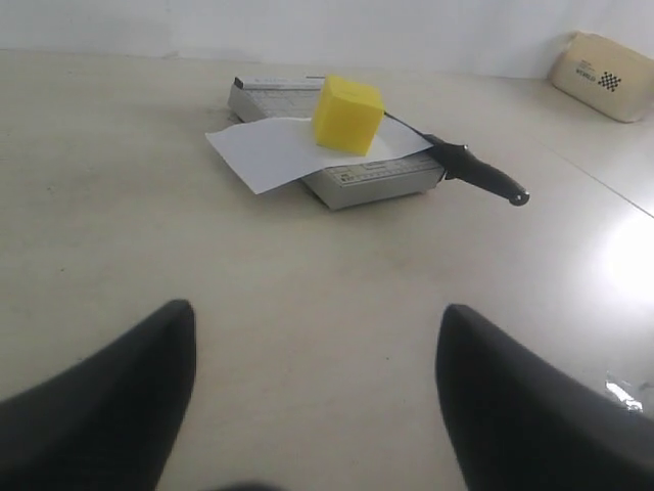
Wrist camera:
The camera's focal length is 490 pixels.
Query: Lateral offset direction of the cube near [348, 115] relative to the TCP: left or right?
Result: Right.
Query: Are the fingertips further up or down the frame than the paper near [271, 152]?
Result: Down.
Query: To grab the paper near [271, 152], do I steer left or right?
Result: Left.
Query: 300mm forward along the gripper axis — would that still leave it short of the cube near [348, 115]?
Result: Yes.
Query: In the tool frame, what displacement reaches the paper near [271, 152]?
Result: 45mm to the left, 42mm down, 410mm forward.
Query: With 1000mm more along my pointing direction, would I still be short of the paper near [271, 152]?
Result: No.
